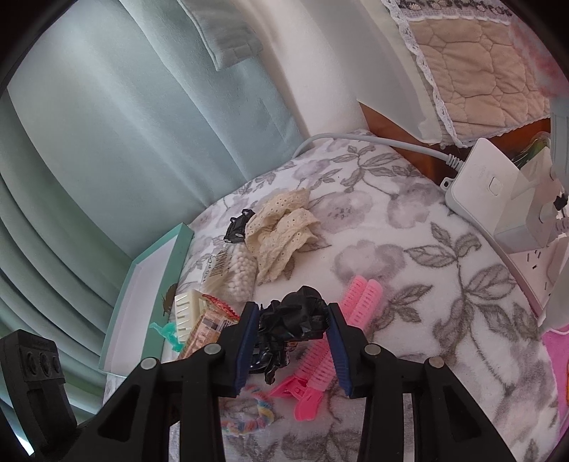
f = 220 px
pixel (209, 398) depth (from camera) (millimetres) ... 54
sensor-to-pixel (171, 170) distance (millimetres) ... 346
pixel (299, 142) distance from viewpoint (millimetres) ... 353
pixel (363, 127) camera depth (millimetres) ... 335
